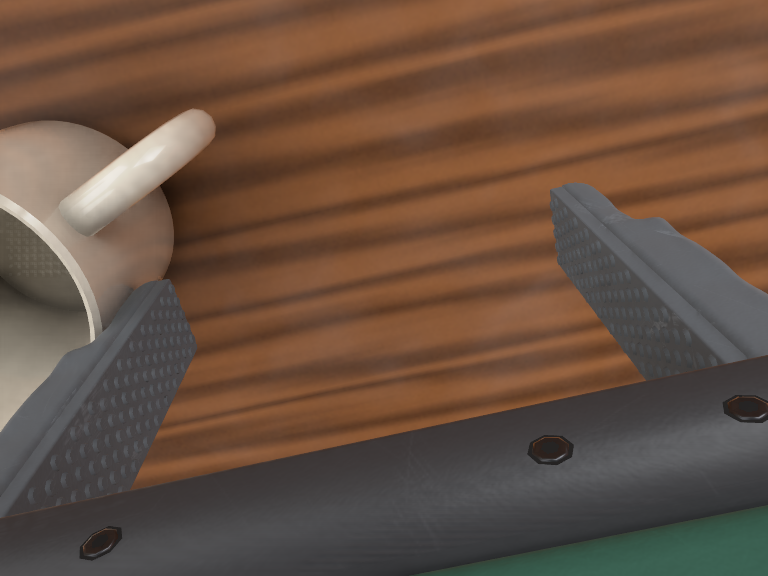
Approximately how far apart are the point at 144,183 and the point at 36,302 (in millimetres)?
109

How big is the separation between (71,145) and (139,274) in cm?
4.4

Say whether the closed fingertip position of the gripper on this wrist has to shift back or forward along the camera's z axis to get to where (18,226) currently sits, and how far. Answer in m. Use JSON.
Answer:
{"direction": "forward", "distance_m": 0.036}

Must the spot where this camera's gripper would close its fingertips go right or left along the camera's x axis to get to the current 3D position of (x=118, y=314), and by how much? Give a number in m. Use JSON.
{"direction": "left", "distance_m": 0.064}

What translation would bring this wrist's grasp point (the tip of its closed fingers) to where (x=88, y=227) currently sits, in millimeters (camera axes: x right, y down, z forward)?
(-68, -10, -28)

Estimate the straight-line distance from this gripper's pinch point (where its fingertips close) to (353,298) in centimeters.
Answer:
5.9

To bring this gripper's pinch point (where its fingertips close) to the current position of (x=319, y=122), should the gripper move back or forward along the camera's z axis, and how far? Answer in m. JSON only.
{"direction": "forward", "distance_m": 0.031}

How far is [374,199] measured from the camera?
0.228 meters

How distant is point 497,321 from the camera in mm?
249

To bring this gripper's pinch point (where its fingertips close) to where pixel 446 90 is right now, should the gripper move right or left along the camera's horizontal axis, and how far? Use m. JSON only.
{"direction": "right", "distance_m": 0.026}

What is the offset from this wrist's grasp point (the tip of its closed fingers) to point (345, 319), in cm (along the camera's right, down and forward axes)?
(-1.0, 1.7, 6.1)

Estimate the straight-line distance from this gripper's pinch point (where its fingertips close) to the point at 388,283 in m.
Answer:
0.056

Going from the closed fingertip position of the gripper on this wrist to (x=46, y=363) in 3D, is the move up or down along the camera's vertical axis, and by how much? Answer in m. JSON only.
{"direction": "down", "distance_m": 0.029}

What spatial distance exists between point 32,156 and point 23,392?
70 millimetres

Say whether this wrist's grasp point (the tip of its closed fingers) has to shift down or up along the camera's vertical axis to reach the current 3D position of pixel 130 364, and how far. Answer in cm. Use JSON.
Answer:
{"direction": "down", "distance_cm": 2.3}

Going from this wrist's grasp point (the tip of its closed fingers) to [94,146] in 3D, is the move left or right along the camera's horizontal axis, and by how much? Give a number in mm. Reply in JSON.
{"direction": "left", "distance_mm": 85}

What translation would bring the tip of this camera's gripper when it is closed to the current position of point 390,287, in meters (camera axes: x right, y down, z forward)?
(0.008, 0.005, 0.056)

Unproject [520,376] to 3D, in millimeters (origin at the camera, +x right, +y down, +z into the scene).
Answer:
(56, 36, 260)

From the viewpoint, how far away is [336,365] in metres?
0.255

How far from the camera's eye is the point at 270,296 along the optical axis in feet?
0.794
